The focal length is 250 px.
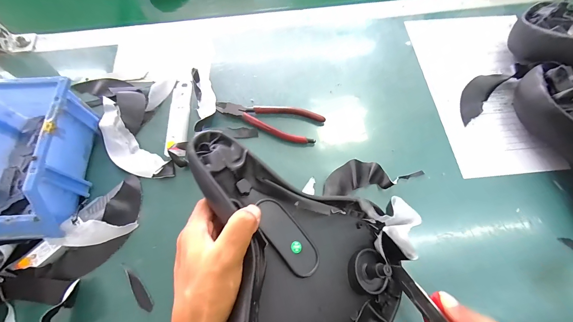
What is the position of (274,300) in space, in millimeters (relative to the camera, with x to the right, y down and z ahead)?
(-10, 109, 199)

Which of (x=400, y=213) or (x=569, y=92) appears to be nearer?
(x=400, y=213)

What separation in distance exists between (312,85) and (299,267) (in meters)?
0.28

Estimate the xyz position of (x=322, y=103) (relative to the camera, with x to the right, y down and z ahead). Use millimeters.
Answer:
(54, -88, 388)

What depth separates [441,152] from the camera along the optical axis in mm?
355

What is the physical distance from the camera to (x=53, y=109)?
0.29 meters

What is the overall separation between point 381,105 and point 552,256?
27.8 cm

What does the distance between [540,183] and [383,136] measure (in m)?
0.21

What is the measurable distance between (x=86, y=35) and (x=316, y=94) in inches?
16.56

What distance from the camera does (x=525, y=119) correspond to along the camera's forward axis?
355 millimetres

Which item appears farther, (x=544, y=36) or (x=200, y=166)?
(x=544, y=36)

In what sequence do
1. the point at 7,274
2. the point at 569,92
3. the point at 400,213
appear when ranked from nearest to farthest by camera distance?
the point at 400,213
the point at 7,274
the point at 569,92

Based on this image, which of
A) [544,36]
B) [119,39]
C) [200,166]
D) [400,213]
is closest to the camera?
[200,166]

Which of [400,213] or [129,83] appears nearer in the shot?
[400,213]

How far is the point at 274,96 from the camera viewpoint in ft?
1.28

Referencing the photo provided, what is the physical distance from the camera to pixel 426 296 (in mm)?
236

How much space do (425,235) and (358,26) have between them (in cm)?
36.1

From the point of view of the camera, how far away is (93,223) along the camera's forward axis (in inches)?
11.60

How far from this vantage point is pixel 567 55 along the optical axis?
0.35 meters

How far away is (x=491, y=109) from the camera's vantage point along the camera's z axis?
38.7 cm

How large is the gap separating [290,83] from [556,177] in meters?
0.39

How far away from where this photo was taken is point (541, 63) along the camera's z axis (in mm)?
367

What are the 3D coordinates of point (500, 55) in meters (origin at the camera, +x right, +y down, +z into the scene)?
(0.362, -0.179, 0.430)
